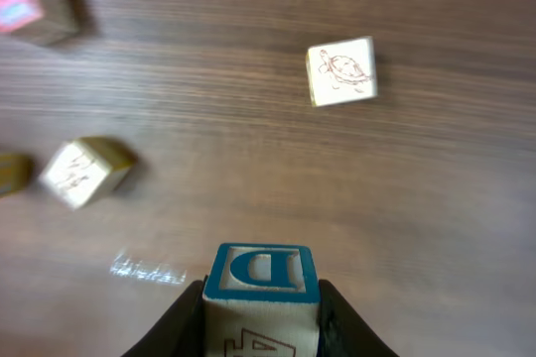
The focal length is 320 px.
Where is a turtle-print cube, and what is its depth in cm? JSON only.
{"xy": [341, 72], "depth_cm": 17.3}
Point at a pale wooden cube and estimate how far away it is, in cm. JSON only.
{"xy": [262, 288], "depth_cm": 7.9}
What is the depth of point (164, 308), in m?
0.235
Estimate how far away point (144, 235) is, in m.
0.226
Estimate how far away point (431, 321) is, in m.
0.224
